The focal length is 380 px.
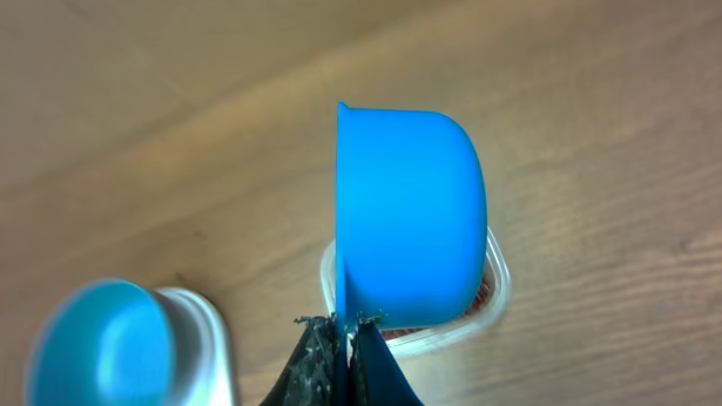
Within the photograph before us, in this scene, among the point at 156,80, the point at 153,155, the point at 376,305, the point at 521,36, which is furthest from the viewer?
the point at 153,155

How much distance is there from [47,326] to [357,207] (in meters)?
0.615

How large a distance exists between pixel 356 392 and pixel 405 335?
0.302 metres

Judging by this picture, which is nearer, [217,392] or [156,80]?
[217,392]

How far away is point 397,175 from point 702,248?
39.5 centimetres

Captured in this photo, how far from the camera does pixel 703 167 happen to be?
369mm

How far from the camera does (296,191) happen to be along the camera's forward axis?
47.0 cm

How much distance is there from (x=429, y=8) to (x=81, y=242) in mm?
581

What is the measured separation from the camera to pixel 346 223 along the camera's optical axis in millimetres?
95

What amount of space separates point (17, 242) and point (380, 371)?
72.9 cm

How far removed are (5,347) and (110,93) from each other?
383 millimetres

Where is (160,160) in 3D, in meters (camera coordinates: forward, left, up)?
(0.539, 0.289, 0.062)

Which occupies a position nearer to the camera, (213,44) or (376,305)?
(376,305)

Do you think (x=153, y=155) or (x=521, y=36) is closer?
(x=521, y=36)

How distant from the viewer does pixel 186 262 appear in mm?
481

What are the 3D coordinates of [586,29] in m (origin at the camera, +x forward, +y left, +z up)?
(0.437, -0.259, 0.199)

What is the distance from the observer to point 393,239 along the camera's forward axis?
9.7 centimetres

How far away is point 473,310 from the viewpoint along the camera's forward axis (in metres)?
0.345

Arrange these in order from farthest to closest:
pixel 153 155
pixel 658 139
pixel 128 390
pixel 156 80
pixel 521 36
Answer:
pixel 153 155, pixel 156 80, pixel 521 36, pixel 128 390, pixel 658 139

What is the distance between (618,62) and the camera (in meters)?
0.418

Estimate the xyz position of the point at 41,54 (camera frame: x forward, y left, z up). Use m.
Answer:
(0.407, 0.353, 0.164)

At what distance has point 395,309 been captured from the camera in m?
0.101

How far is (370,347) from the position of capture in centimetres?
7.4
